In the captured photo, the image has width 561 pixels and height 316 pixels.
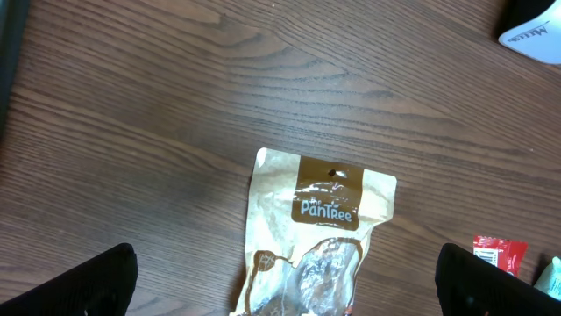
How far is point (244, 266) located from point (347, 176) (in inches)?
5.63

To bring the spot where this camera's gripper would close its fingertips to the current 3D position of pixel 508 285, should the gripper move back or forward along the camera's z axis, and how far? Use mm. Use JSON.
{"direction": "back", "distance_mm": 29}

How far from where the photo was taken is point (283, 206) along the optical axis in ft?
0.897

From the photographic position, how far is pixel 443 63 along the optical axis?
297 mm

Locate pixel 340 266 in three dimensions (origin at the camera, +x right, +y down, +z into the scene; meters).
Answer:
(0.060, 0.110, 0.291)

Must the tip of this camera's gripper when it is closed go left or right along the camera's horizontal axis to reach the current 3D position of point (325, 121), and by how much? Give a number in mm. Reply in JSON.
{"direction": "right", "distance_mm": 45}

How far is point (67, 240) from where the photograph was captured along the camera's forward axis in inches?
10.51

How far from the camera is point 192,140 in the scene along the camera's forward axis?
0.270 metres

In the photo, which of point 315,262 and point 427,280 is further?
point 427,280

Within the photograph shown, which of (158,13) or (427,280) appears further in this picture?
(427,280)

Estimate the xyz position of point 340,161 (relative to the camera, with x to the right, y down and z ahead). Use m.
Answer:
(0.061, 0.003, 0.297)

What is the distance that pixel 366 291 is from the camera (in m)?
0.331

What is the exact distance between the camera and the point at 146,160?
0.266 metres

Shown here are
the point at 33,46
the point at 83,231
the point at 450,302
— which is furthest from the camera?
the point at 83,231

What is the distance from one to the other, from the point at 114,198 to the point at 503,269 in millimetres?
461

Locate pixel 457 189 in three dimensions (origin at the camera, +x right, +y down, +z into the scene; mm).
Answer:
(202, 35, 327)

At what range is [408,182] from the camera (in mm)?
315

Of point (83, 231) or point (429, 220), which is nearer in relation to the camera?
point (83, 231)

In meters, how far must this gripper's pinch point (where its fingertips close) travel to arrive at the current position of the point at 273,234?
0.190

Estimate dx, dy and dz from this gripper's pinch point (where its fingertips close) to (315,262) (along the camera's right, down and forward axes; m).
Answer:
(0.034, 0.069, 0.189)

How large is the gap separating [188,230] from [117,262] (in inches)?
8.09

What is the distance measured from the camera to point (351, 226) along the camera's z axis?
11.04 inches

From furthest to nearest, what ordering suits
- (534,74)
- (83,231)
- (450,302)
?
1. (534,74)
2. (83,231)
3. (450,302)

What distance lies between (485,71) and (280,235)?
0.282 m

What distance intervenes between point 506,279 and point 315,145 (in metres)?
0.227

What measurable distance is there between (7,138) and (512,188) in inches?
20.73

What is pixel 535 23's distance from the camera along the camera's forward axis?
25.7 cm
